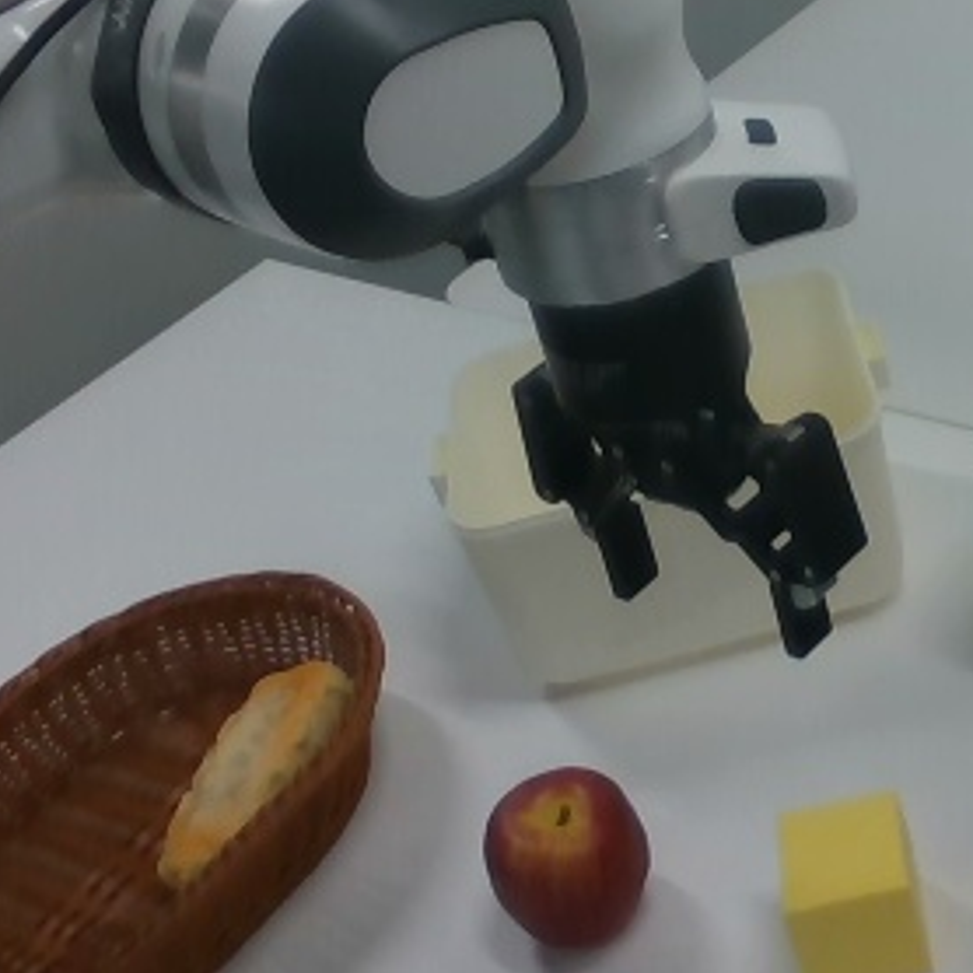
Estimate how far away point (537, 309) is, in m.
0.755
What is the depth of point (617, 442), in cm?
79.6
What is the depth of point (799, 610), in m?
0.801
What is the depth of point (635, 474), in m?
0.812
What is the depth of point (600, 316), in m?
0.742
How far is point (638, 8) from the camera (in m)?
0.684
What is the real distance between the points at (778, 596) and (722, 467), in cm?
5.8
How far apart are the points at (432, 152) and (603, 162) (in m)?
0.083
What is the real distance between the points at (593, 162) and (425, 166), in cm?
8.2
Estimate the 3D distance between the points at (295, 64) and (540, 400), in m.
0.243
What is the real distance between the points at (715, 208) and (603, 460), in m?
0.131
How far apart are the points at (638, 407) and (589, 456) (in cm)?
11.4
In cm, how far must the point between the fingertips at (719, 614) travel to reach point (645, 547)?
4.6
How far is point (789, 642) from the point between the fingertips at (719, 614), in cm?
4.9
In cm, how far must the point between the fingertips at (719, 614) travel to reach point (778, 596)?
5.8
